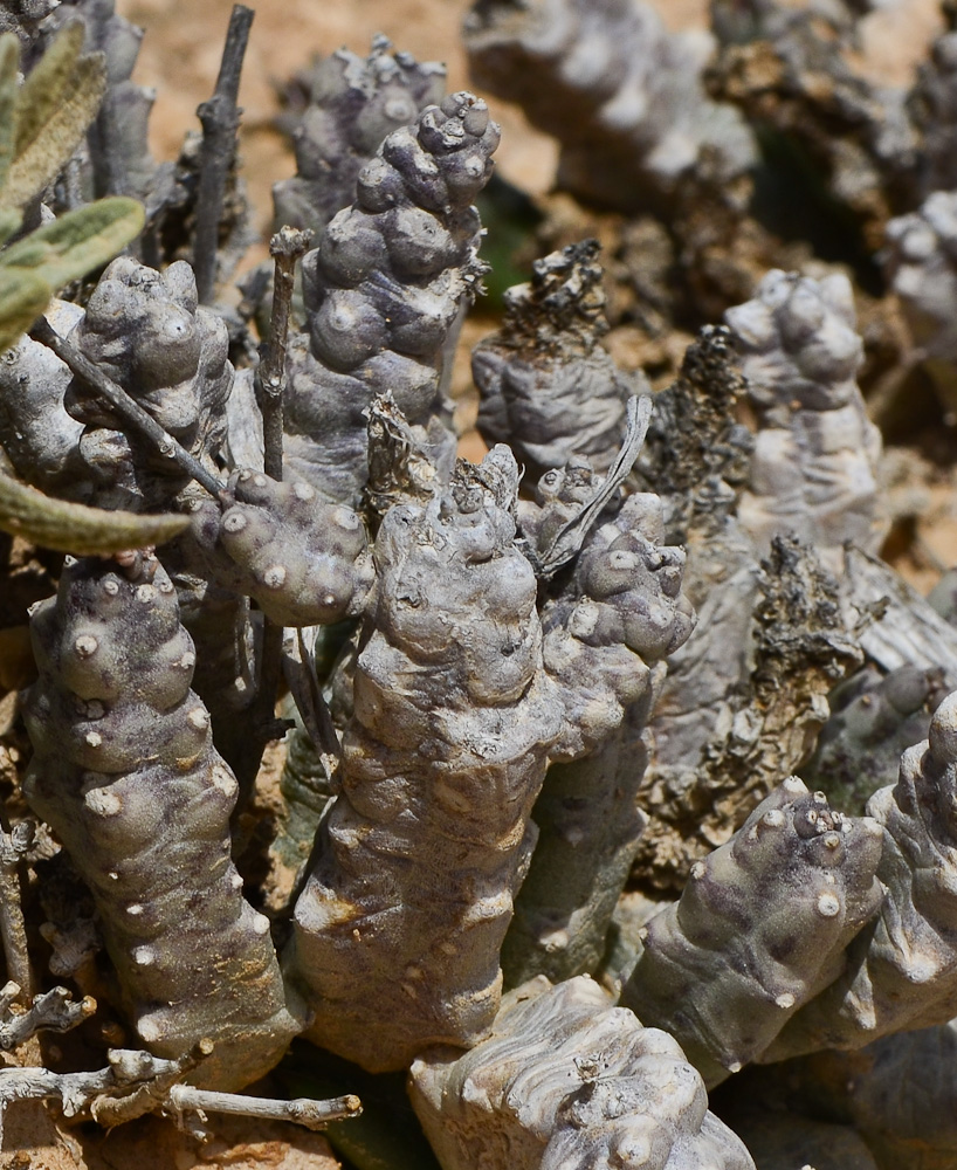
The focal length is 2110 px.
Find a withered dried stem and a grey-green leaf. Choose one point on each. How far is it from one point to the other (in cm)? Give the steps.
Withered dried stem: pixel (266, 1106), depth ~ 20.0 cm
Grey-green leaf: pixel (48, 84), depth ~ 16.8 cm
Difference across the image ~ 9.0 cm
Depth difference = 20.0 - 16.8 = 3.2 cm
Straight-line distance = sqrt(difference across the image**2 + depth difference**2) = sqrt(9.0**2 + 3.2**2) = 9.6 cm
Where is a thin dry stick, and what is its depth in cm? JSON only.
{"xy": [272, 445], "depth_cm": 19.9}
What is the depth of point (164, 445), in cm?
19.5
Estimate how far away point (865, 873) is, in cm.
20.4
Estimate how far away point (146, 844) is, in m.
0.192
